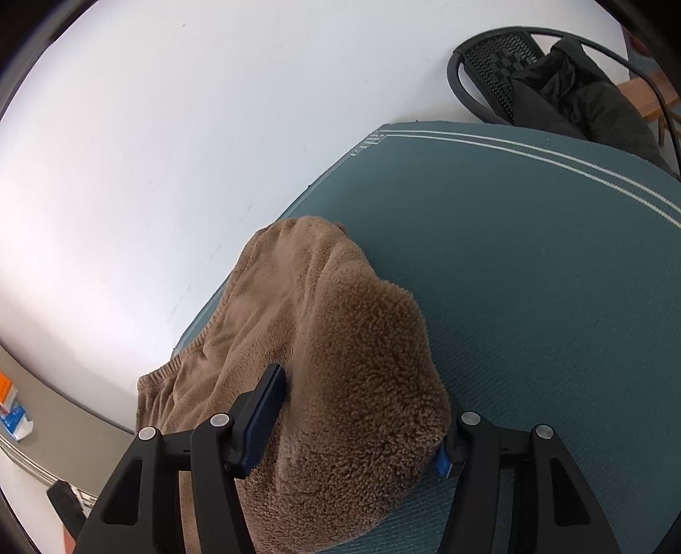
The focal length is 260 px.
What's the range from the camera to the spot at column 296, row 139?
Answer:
39.2 centimetres.
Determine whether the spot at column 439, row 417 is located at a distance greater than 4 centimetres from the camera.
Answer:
Yep.
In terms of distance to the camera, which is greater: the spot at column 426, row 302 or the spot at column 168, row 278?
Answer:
The spot at column 168, row 278.
